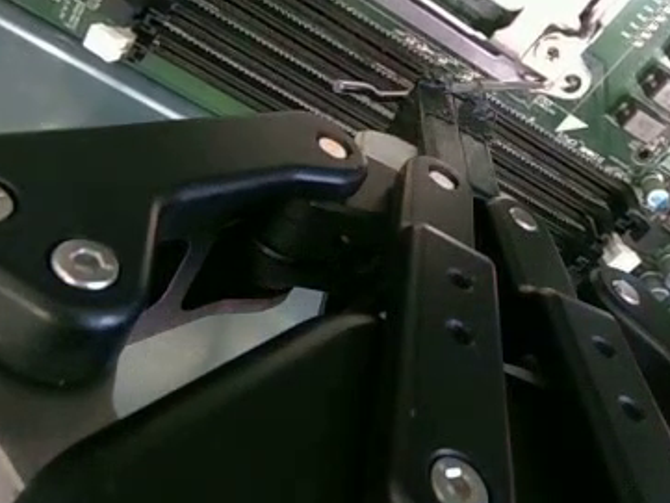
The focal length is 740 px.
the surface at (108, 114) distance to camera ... 7.3 in
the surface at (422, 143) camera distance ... 5.3 in
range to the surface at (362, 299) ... 3.9 in
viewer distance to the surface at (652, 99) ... 7.4 in
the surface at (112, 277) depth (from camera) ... 2.9 in
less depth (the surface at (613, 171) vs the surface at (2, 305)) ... the surface at (2, 305)
